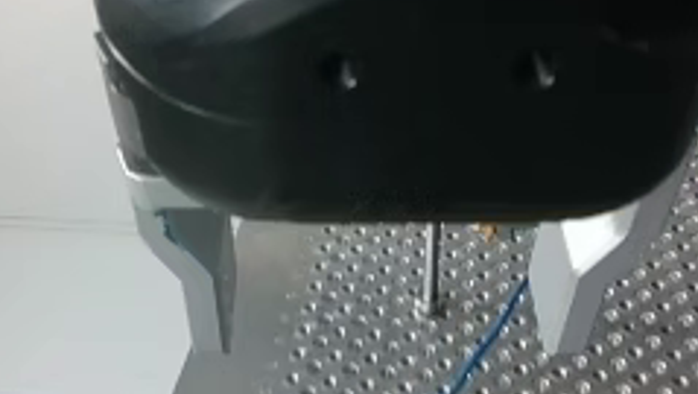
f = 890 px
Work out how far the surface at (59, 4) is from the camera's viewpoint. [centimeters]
156.2cm
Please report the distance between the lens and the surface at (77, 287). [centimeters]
168.9cm
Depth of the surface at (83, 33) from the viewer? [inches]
62.6in
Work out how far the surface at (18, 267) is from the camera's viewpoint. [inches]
68.6in
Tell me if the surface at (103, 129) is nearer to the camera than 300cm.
yes
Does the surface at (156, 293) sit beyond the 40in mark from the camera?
yes
